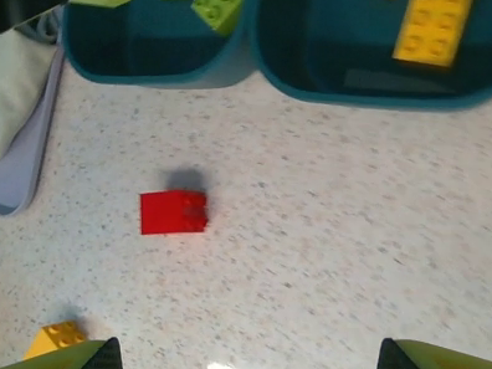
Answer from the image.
- Would pushing the red lego located at 173,213 toward the yellow legos send it rightward in this image?
= yes
- Which horizontal direction in the camera image points from the yellow legos toward the red lego located at 173,213: right or left?
= left
